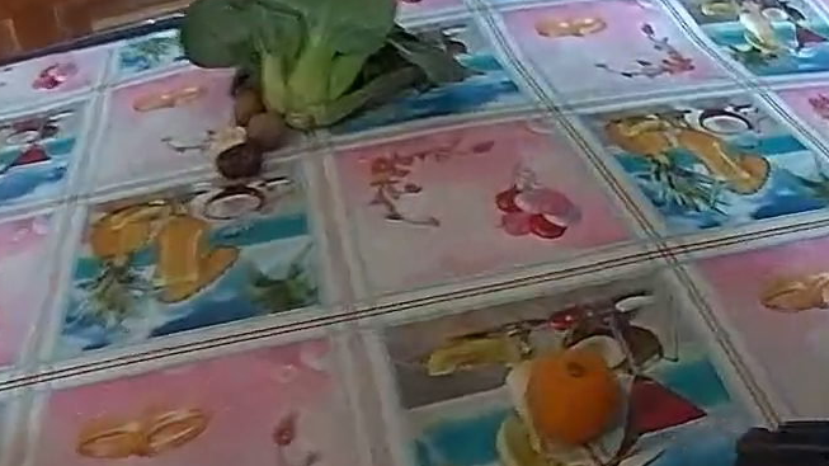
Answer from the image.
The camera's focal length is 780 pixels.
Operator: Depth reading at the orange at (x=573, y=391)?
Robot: It's roughly 24.8 cm from the lens.
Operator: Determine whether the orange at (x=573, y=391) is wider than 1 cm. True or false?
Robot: True
